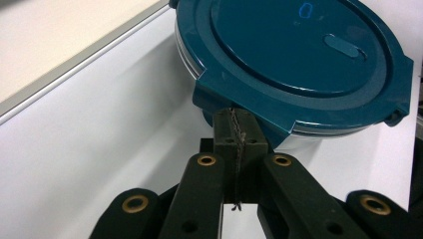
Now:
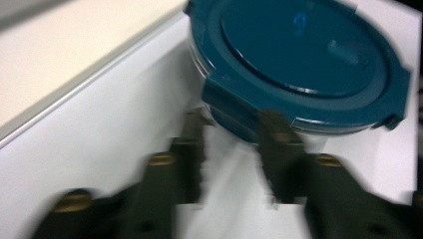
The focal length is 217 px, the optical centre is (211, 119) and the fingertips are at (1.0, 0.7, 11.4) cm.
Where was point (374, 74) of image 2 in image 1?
[375, 68]
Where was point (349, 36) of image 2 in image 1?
[348, 26]
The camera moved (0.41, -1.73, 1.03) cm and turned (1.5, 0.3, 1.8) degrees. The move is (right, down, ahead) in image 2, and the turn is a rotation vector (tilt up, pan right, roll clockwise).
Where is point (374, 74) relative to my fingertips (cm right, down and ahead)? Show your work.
Match in image 1: (375, 68)
Lens distortion: small
Corrected for the turn = (375, 68) rotated by (-1.5, -0.3, -1.8) degrees = (371, 69)
Parallax in y = 69 - 74 = -5 px, too small to triangulate
Estimated depth ≈ 14.1 cm
Right of the camera = (x - centre x) × depth / focal length = (374 - 211) × 14.1 / 217 = 10.6 cm
Down from the camera = (y - centre y) × depth / focal length = (74 - 119) × 14.1 / 217 = -2.9 cm
From the fingertips = (right, down, depth) - fingertips = (10.6, -2.9, 14.1) - (1.0, 0.7, 11.4) = (9.6, -3.6, 2.7) cm
Is that point where the fingertips would close? no
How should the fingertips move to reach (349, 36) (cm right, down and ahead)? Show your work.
Match in image 1: (348, 26)
Lens distortion: small
Corrected for the turn = (348, 26) rotated by (-1.5, -0.3, -1.8) degrees = (342, 29)
Parallax in x = 342 - 349 = -7 px, too small to triangulate
Estimated depth ≈ 14.7 cm
Right of the camera = (x - centre x) × depth / focal length = (349 - 211) × 14.7 / 217 = 9.3 cm
Down from the camera = (y - centre y) × depth / focal length = (36 - 119) × 14.7 / 217 = -5.6 cm
From the fingertips = (right, down, depth) - fingertips = (9.3, -5.6, 14.7) - (1.0, 0.7, 11.4) = (8.3, -6.3, 3.3) cm
Is that point where the fingertips would close? no
